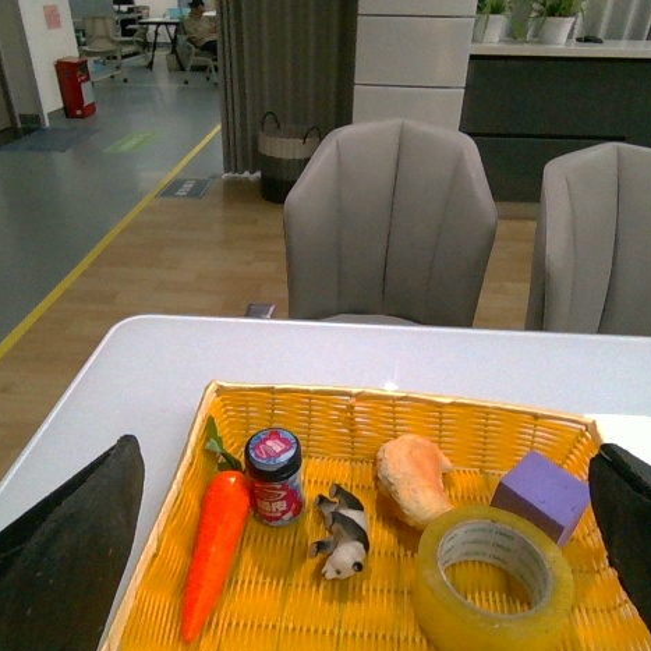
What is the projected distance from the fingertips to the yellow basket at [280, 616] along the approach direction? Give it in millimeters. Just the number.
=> 180
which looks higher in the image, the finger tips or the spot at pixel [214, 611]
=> the finger tips
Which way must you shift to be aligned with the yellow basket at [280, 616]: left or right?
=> left
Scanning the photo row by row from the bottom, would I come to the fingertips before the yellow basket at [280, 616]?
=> no
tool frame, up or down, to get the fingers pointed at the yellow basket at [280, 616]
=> down
